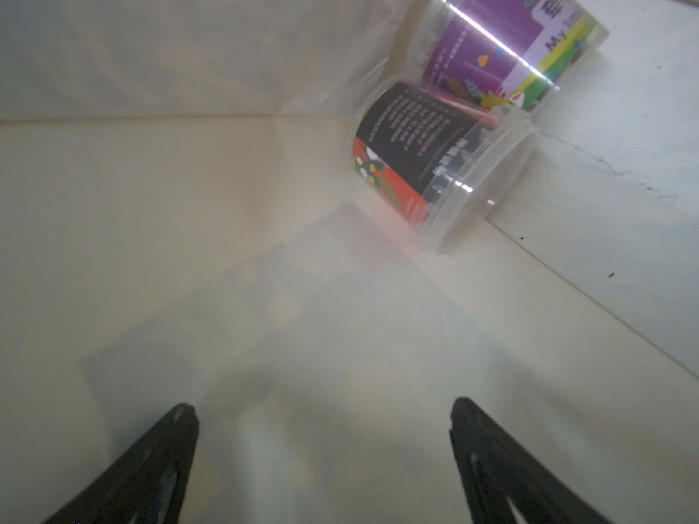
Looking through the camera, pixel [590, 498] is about 15.9 centimeters away.
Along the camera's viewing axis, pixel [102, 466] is 8.6 centimeters out.
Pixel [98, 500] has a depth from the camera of 5.7 centimeters.
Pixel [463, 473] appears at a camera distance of 9.3 centimeters.
